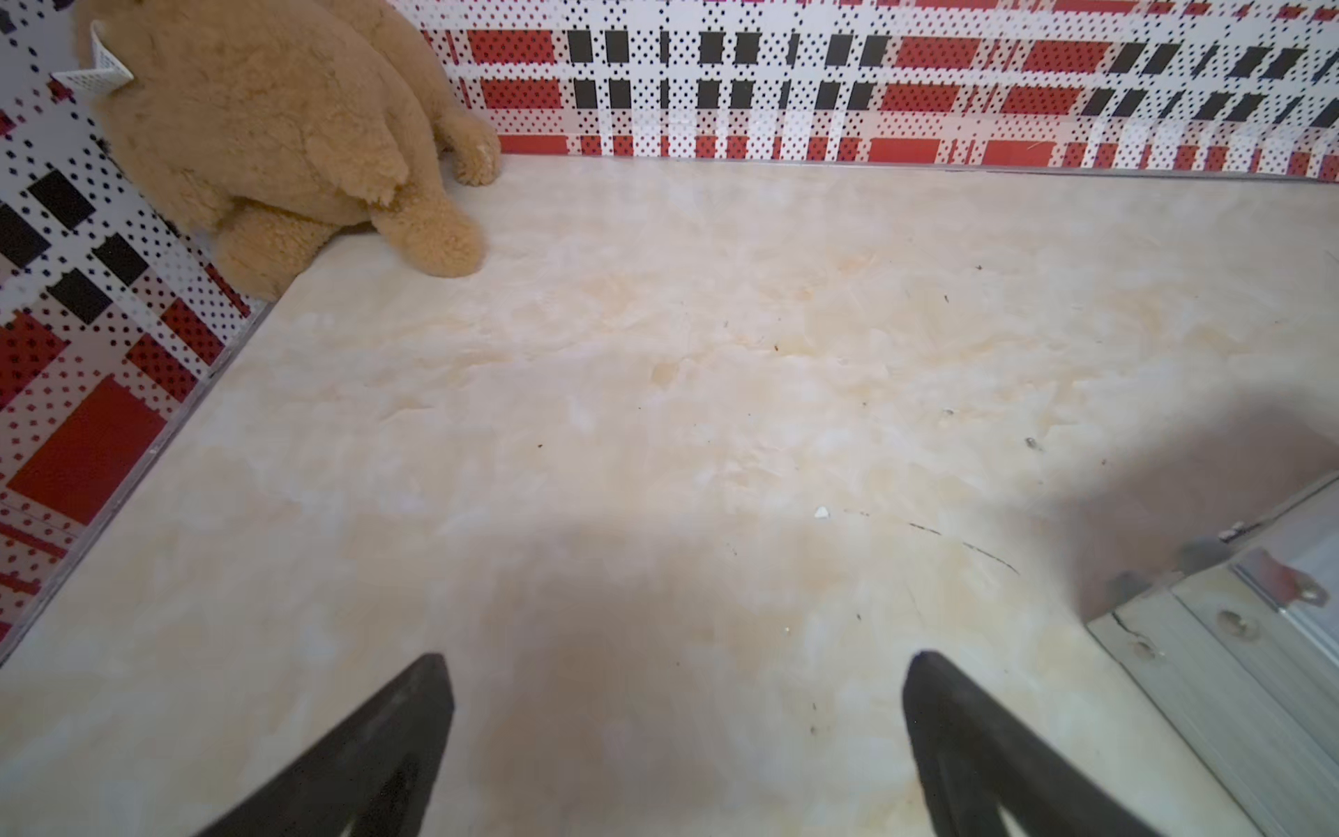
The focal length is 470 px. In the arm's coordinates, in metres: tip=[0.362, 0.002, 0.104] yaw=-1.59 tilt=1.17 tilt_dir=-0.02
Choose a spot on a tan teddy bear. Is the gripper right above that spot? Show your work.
Tan teddy bear: at (286, 106)
Spot straight below the gripper: (670, 746)
Error right in the image ~ -0.184 m
Error up in the image ~ 0.227 m
Image right, in the arm's axes = (cos(yaw), sin(yaw)) = (cos(-1.59), sin(-1.59)) = (-0.019, -1.000)
Image up, in the arm's axes = (-sin(yaw), cos(yaw)) = (1.000, -0.019)
Move = error right * image right + error up * image up = -0.184 * (-0.019, -1.000) + 0.227 * (1.000, -0.019) = (0.230, 0.180) m
New position = tip + move = (0.362, 0.002) + (0.230, 0.180) = (0.592, 0.182) m
Length of the move = sqrt(0.230**2 + 0.180**2) = 0.292 m
Lined up (within 0.02 m)? 0.292 >= 0.02, so no
